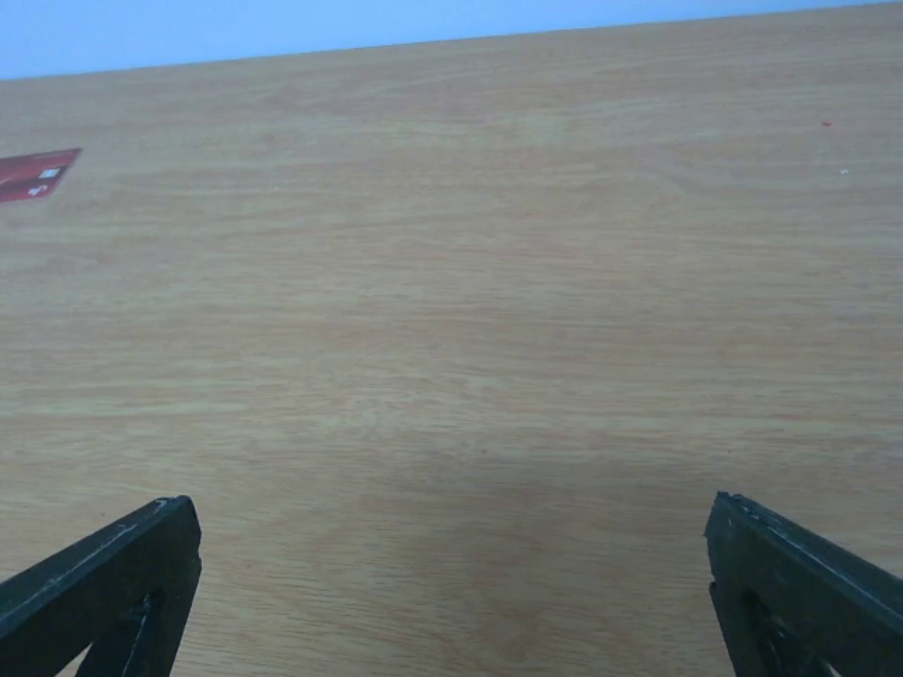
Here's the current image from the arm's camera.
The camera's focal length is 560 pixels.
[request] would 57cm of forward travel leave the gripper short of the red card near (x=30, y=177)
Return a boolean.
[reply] False
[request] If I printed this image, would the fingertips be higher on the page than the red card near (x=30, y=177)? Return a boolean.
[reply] False
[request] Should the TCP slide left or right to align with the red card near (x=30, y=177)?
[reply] Left
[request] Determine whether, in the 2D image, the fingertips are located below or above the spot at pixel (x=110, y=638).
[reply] Above
